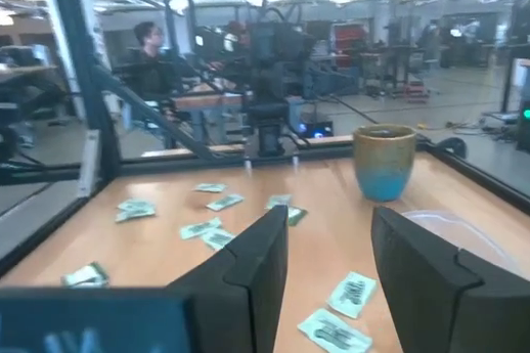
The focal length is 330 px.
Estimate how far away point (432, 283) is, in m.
0.067
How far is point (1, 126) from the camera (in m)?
0.703
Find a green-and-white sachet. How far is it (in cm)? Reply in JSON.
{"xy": [350, 297], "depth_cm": 34.4}
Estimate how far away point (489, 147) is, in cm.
375.4
